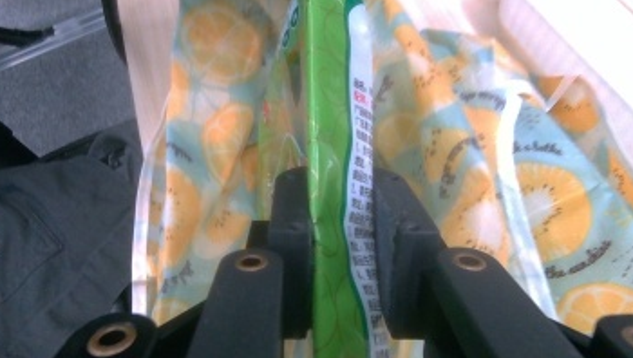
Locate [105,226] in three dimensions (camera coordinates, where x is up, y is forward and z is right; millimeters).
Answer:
(-36, 286, -157)

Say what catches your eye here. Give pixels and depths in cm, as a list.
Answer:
- green snack packet (328,136): 8.5 cm
- fruit-print cloth (498,179): 18.2 cm

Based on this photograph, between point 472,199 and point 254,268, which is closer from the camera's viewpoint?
point 254,268

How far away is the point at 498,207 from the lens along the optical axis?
0.171 meters

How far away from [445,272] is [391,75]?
14.6 cm

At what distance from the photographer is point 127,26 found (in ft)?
1.001

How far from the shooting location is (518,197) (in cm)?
17.8

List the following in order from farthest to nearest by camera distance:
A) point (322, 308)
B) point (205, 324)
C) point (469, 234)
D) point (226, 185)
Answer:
point (226, 185)
point (469, 234)
point (322, 308)
point (205, 324)

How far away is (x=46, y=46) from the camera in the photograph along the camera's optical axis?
125.3 centimetres

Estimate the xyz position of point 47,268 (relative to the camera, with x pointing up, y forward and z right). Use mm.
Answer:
(-63, 270, -190)

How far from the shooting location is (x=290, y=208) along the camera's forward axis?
0.081 meters

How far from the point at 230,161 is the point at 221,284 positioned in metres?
0.140

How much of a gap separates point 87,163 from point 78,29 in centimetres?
121.3

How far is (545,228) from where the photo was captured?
0.184m

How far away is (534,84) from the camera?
235mm

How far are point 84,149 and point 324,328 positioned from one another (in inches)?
15.98

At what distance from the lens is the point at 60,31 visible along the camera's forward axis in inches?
49.81

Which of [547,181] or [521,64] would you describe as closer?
[547,181]
